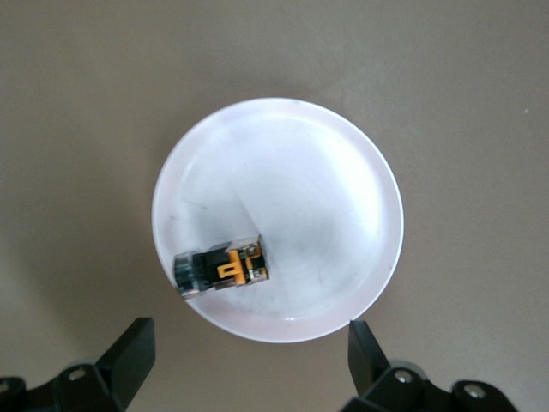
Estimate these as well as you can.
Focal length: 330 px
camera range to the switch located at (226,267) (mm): 234
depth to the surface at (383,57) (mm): 230
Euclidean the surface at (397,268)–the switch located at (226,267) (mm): 132
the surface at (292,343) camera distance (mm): 281
